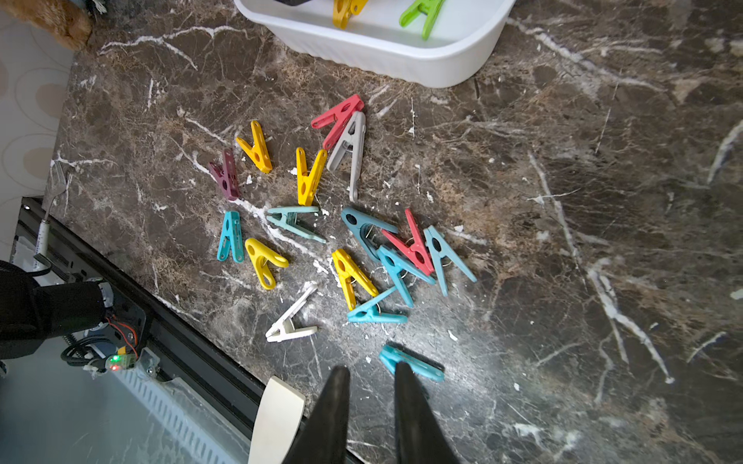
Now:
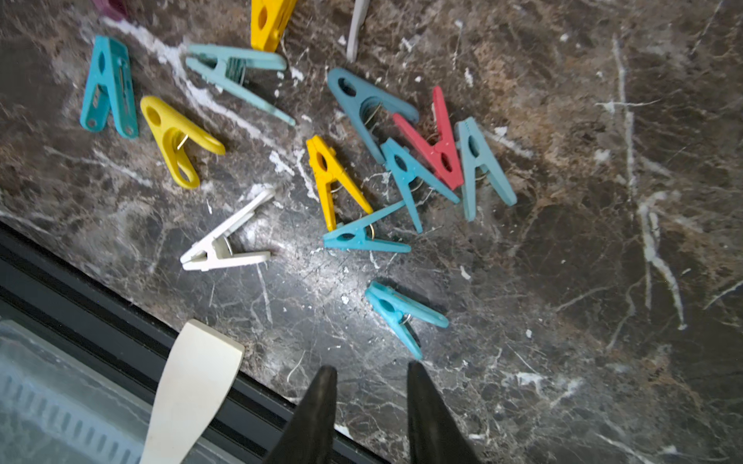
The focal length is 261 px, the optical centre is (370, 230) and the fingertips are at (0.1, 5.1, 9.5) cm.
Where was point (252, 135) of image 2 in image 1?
[303, 251]
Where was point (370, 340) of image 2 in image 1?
[389, 392]
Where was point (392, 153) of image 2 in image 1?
[383, 255]
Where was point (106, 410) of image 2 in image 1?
[225, 442]
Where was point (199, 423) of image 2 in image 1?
[279, 457]
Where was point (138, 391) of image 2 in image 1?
[243, 429]
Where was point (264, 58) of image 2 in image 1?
[305, 209]
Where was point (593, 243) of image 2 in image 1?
[555, 305]
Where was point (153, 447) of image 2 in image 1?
out of view
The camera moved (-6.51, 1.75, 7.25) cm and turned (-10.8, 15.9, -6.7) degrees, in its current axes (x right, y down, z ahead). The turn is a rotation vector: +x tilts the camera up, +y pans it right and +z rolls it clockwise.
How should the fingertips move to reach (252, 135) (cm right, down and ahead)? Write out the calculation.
In image 1: (303, 251)
Lens distortion: small, but non-square pixels can throw off triangulation
Depth ≈ 17.1 cm
Right of the camera ≈ -7.7 cm
Down from the camera ≈ -5.9 cm
From the fingertips = (right, down, depth) − fingertips = (-7.7, -5.9, 17.1) − (0.1, 5.1, 9.5) = (-7.8, -11.0, 7.6) cm
If I closed now, would that point be between the fingertips? no
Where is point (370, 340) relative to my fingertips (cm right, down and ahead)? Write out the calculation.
In image 1: (389, 392)
Lens distortion: small
Corrected for the turn = (389, 392) rotated by (10.8, -15.9, 6.7) degrees = (302, 330)
Shift in x = 302 − 370 = -68 px
Pixels from centre = 302 − 370 = -68 px
Depth = (focal length × move right − pixels from centre × move ahead) ÷ shift = (261 × (-6.51) − (-68) × 7.25) ÷ (-68) = (-1699.11 − (-493)) ÷ (-68) = -1206.11 ÷ (-68) = 17.7 cm
Right of the camera ≈ 0.0 cm
Down from the camera ≈ 7.0 cm
From the fingertips = (right, down, depth) − fingertips = (0.0, 7.0, 17.7) − (0.1, 5.1, 9.5) = (-0.1, 1.9, 8.2) cm
If I closed now, would that point be between the fingertips? no
